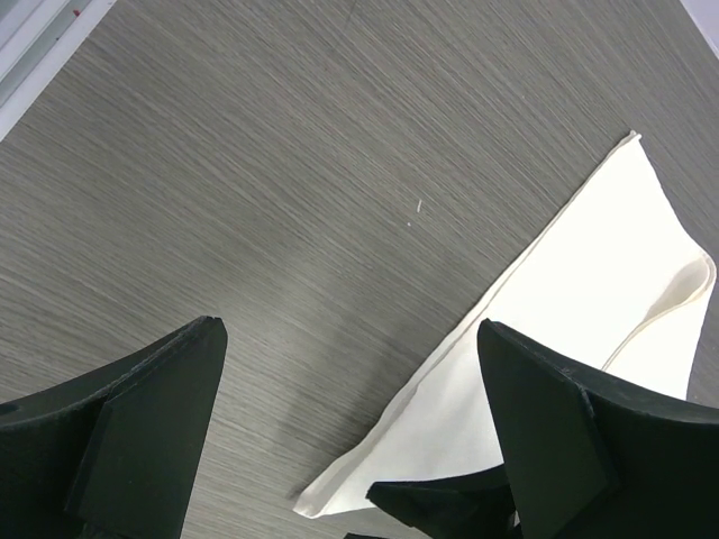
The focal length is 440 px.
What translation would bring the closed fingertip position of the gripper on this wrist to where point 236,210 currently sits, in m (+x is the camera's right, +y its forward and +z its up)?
(-0.082, 0.152, 0.060)

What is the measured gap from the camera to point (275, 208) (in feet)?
1.023

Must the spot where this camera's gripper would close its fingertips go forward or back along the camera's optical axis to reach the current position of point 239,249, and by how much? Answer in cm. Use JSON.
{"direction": "forward", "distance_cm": 15.5}

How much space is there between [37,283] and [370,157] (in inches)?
9.21

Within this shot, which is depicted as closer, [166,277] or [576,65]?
[166,277]

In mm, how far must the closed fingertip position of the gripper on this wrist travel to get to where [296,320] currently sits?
180

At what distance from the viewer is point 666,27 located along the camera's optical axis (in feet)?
1.492

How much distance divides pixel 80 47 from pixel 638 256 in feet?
1.689

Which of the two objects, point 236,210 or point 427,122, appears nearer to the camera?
point 236,210

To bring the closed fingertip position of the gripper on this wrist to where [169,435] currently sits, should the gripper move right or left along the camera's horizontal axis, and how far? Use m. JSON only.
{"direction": "left", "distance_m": 0.042}

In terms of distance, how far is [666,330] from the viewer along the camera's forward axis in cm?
46.5

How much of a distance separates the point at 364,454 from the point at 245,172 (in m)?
0.235

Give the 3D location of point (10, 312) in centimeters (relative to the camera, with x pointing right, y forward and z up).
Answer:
(-20.4, 25.5, -2.4)

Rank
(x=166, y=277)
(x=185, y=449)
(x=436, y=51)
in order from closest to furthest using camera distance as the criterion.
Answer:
1. (x=185, y=449)
2. (x=166, y=277)
3. (x=436, y=51)

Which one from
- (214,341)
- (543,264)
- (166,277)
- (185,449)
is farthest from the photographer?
(543,264)

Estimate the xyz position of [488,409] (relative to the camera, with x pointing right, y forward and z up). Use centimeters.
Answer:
(11.5, 39.7, -12.4)

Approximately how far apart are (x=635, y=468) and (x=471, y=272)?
32.1 cm

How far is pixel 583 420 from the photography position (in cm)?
8.0

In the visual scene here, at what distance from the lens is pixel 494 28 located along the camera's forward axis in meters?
0.374

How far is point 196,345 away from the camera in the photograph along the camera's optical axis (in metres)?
0.121

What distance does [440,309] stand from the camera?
37.1 centimetres

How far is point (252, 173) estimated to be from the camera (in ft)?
0.997

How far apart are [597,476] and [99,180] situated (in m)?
0.293

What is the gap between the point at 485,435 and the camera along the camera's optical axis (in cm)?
39.8

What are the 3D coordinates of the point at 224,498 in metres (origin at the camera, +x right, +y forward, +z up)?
(-0.097, 0.310, -0.160)

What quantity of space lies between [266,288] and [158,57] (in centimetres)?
16.4

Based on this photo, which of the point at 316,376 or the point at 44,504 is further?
the point at 316,376
